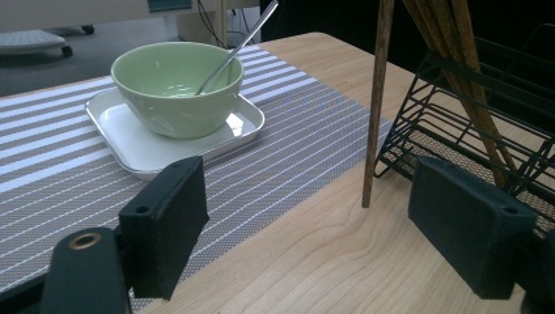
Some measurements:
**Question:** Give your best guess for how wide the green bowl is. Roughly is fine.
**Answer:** 101mm

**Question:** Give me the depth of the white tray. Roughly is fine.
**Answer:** 275mm

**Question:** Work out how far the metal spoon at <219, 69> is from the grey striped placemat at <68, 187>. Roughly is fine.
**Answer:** 177mm

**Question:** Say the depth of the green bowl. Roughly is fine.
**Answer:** 309mm

